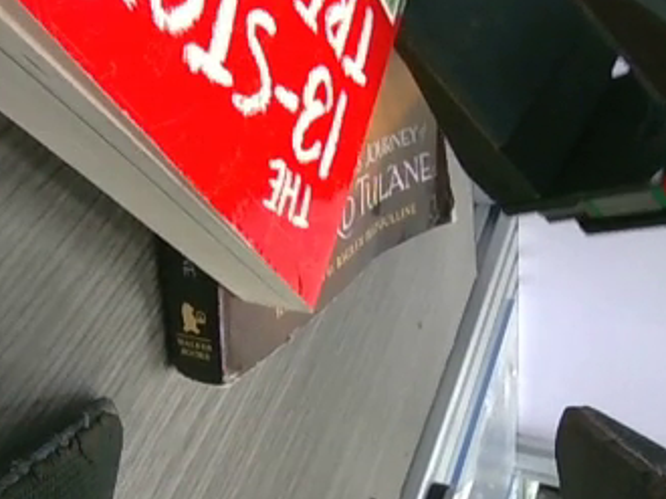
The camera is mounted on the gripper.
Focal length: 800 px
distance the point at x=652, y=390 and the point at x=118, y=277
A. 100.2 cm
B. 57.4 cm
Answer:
B.
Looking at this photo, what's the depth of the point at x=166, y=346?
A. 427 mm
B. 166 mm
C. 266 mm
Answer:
B.
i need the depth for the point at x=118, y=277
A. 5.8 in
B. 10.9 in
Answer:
A.
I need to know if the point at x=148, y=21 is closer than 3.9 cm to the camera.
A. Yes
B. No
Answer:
B.
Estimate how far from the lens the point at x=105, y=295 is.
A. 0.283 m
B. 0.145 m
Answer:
B.
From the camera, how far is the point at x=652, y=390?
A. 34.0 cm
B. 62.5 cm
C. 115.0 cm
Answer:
B.
